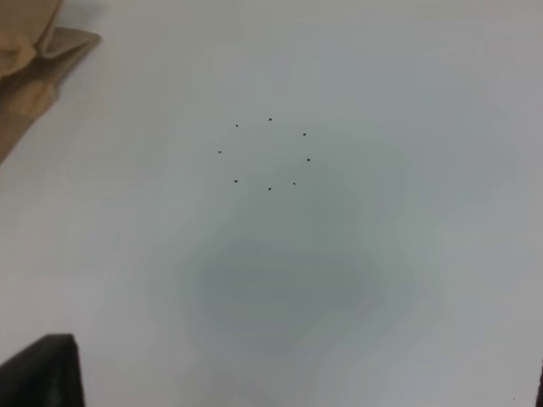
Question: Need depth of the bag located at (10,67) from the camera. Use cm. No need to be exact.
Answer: 55 cm

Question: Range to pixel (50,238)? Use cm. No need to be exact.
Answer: 45 cm

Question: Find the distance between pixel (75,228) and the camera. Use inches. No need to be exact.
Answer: 18 in

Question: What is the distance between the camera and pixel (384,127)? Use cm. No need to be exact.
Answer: 54 cm

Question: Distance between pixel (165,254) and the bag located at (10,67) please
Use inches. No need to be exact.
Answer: 10 in

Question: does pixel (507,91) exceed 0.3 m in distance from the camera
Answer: yes

